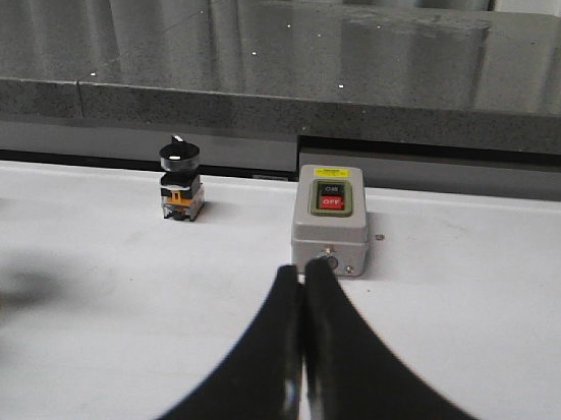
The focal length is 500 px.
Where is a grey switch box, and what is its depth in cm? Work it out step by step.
Pixel: (330, 221)
Edge pixels: (294, 217), (367, 222)
Size in pixels = √((367 - 294)² + (222 - 217)²) = 73 px
Physical size ≈ 5.6 cm
Distance = focal length · physical size / size in pixels = 500 · 5.6 / 73 = 38.4 cm
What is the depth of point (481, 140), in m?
0.491
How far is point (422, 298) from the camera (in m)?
0.382
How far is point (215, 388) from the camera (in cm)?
6.7
